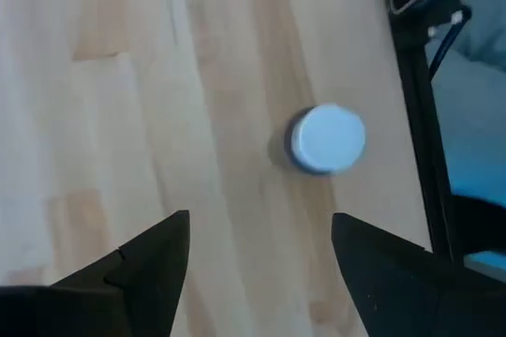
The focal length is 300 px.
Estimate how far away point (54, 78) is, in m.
0.220
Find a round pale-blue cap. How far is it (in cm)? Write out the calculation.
Location: (327, 139)
Edge pixels: (326, 104), (326, 173)
Size in the image = 173 - 104 = 69 px
Actual size ≈ 2.8 cm
Depth = focal length × actual size / size in the image = 300 × 2.8 / 69 = 12.2 cm
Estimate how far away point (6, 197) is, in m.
0.223
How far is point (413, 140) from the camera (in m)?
0.218
